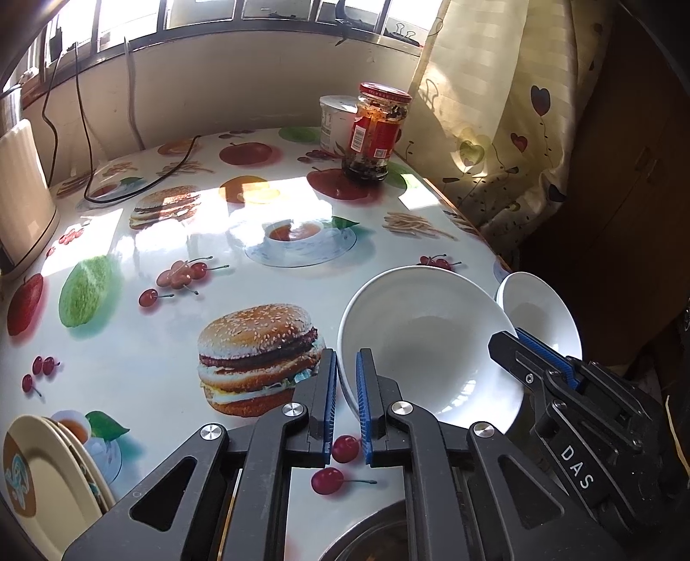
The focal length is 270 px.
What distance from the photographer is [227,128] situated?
0.404 metres

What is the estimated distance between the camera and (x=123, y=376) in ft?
0.449

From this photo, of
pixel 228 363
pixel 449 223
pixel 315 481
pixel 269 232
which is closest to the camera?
pixel 315 481

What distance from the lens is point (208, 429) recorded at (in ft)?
0.211

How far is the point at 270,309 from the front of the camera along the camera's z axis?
200 mm

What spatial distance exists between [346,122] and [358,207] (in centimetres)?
13.8

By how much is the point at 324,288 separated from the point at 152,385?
0.158 m

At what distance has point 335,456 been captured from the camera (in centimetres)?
14.5

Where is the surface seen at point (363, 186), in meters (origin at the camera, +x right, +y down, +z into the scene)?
(0.028, -0.138, 0.335)

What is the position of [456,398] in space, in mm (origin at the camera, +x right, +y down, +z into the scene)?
(71, 68, 144)

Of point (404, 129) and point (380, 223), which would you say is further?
point (404, 129)

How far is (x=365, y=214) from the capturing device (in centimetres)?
29.6

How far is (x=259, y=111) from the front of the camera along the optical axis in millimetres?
404

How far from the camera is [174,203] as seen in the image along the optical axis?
9.89 inches

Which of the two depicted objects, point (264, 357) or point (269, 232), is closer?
point (264, 357)

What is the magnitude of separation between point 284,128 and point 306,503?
1.764ft

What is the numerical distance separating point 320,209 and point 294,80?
32.4 cm
